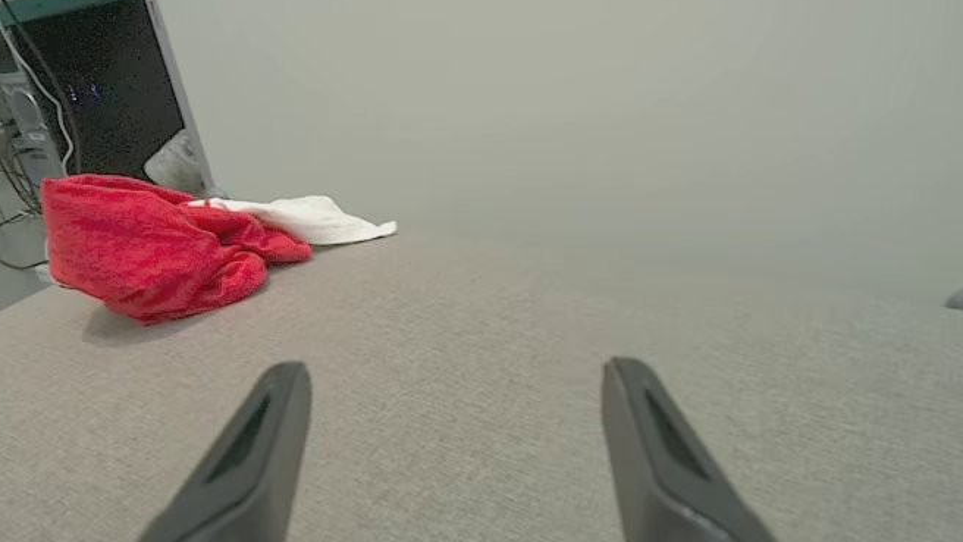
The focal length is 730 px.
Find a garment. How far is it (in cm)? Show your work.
Position in the image: (169, 257)
Edge pixels: (44, 216), (255, 289)
Apparent size = sqrt((255 - 44)^2 + (289 - 216)^2) = 223 px
Actual size ≈ 12.1 cm
Distance = focal length * actual size / apparent size = 730 * 12.1 / 223 = 39.6 cm
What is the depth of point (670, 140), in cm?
66.9
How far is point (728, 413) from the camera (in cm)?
29.1
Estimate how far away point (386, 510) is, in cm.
26.6
